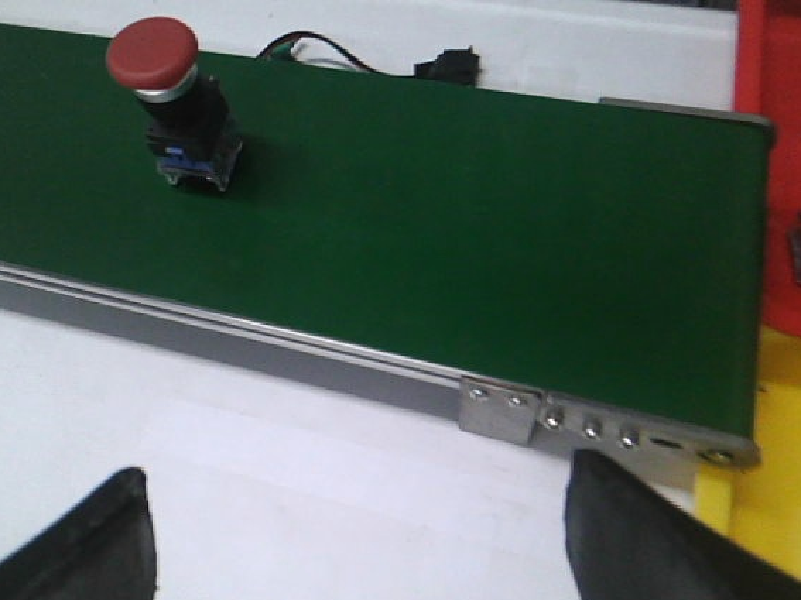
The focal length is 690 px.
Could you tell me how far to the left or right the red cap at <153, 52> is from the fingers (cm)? Just about 8.2 centimetres to the left.
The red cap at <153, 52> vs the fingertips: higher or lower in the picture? The red cap at <153, 52> is higher in the picture.
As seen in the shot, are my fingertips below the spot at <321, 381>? Yes.
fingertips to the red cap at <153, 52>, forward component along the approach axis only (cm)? I'd say 19.4 centimetres.
